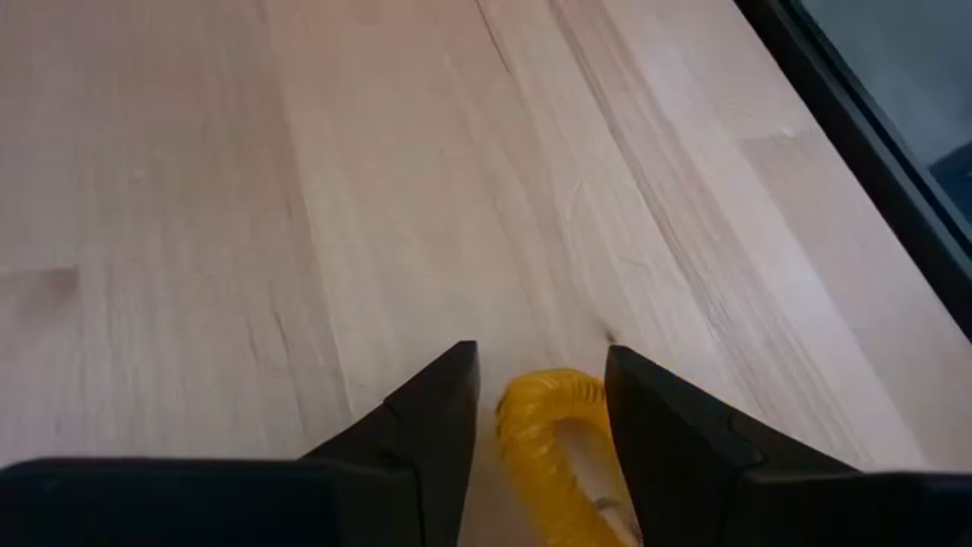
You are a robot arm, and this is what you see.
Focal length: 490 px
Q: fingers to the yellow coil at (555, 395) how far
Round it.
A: 0.01 m
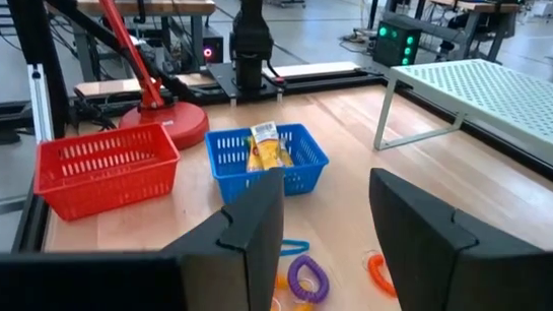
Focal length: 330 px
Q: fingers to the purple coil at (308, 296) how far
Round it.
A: 0.25 m
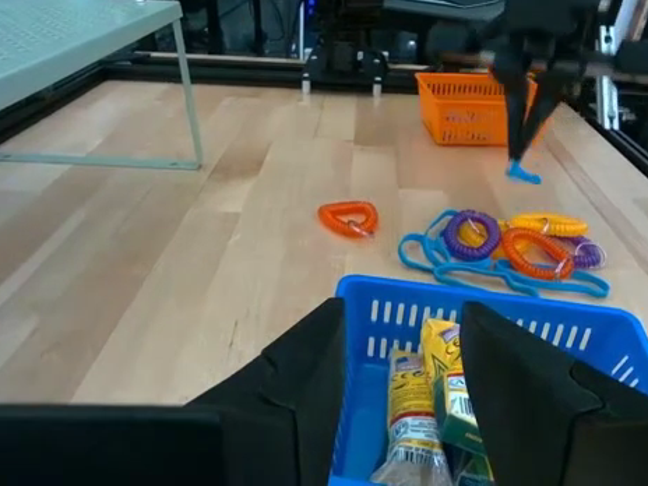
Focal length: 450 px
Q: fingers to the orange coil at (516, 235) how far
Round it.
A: 0.28 m
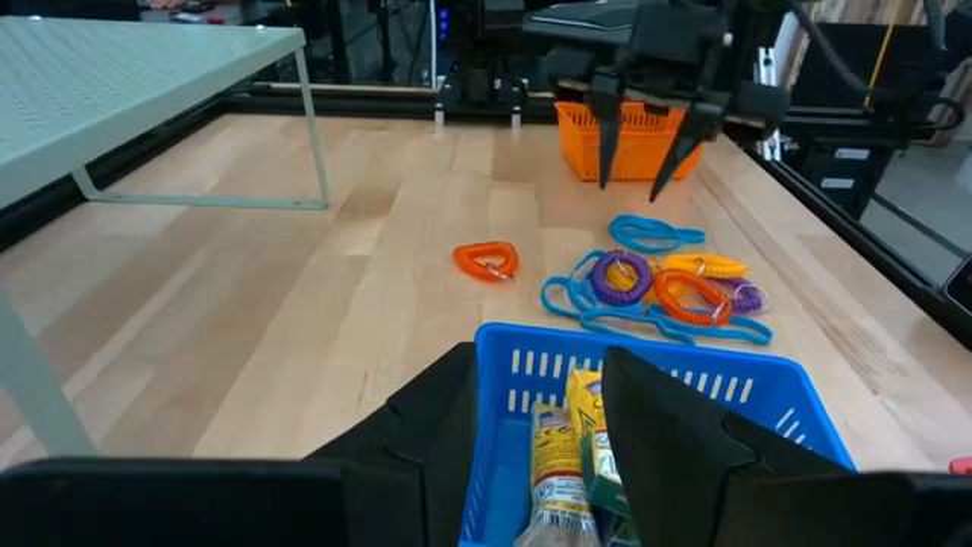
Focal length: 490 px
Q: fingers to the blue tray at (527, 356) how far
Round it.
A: 0.14 m
